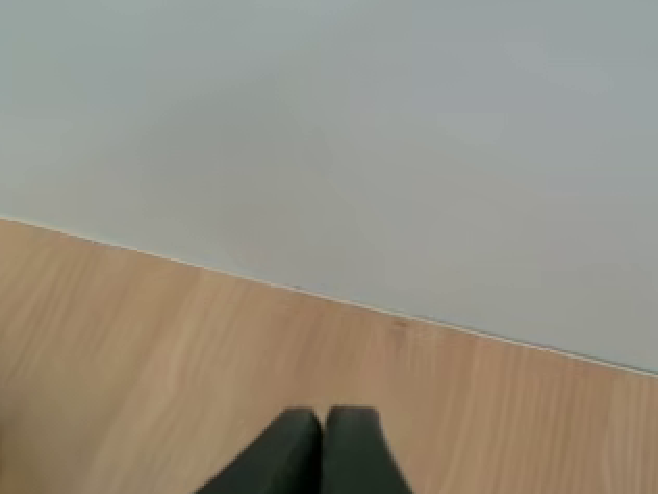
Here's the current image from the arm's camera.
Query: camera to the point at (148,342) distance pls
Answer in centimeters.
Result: 50.8 cm
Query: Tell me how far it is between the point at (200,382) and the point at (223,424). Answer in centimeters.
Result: 3.2 cm
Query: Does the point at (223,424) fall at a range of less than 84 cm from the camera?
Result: yes
